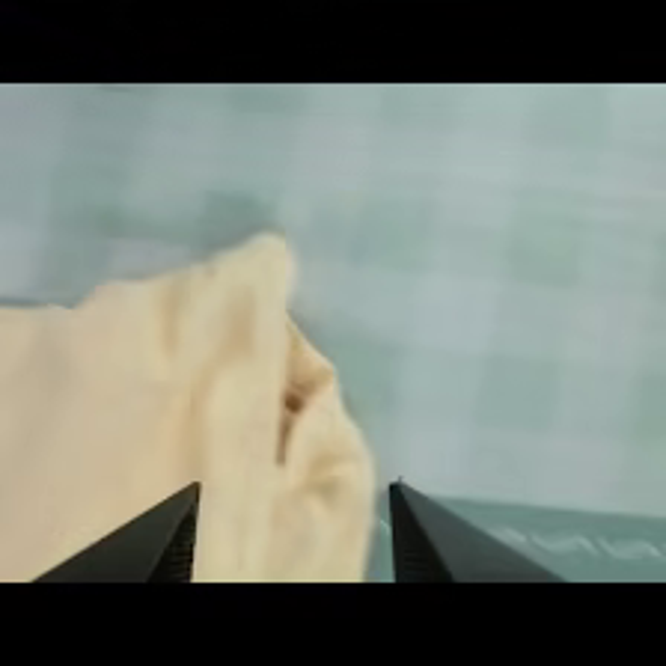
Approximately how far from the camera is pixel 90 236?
34.6cm

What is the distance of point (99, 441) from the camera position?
334mm

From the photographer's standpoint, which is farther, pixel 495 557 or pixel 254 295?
pixel 254 295

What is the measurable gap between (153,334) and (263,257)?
0.067 metres

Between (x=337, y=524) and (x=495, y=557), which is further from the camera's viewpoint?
(x=337, y=524)

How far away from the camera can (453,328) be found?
346 millimetres

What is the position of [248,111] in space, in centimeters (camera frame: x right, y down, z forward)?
(-2.1, -13.3, 35.0)

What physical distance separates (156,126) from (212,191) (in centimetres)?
4.5

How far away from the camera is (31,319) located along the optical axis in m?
0.340

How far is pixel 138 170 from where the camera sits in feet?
1.143

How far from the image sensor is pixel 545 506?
1.133 ft

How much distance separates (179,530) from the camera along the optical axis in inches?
6.57

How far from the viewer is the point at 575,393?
34.7cm

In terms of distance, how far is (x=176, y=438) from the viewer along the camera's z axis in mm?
331

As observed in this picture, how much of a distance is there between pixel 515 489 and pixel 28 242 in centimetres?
27.6

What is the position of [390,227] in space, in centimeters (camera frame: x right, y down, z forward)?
(5.2, -7.4, 34.8)

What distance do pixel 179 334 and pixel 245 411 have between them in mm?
50

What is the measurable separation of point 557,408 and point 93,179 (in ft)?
0.863

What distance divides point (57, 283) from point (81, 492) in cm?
10.5

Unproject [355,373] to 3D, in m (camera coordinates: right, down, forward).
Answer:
(0.034, 0.001, 0.343)
